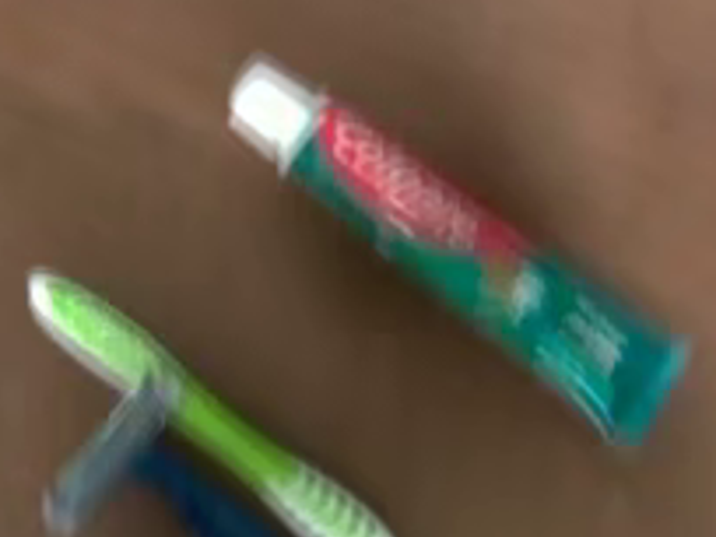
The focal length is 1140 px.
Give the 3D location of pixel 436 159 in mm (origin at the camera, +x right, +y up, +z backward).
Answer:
(24, 32, -338)

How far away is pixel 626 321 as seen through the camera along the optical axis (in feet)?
1.038

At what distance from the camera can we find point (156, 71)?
1.100 feet

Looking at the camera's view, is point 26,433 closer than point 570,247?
Yes

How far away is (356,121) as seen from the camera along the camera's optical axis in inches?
13.34

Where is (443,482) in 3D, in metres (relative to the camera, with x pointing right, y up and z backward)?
(0.023, -0.057, -0.300)

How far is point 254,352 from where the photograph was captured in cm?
30.6

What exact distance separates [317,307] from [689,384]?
109 millimetres

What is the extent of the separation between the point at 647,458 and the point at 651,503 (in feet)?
0.042

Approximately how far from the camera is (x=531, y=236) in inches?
13.13

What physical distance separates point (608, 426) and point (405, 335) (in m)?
0.061

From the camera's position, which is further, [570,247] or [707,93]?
[707,93]

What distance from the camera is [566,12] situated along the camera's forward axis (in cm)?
36.8

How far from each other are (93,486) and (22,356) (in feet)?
0.128

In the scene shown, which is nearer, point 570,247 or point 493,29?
point 570,247

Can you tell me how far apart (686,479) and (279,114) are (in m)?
0.152

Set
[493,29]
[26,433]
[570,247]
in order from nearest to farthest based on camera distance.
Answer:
[26,433] → [570,247] → [493,29]

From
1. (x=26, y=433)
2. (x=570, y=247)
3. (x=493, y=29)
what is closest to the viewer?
(x=26, y=433)

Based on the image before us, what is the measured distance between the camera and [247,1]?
1.148ft

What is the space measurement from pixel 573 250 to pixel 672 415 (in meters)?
0.056

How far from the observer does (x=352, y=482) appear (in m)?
0.296

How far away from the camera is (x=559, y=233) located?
1.100 feet

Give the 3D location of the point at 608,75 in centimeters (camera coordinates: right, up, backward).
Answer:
(8.1, 6.2, -36.1)
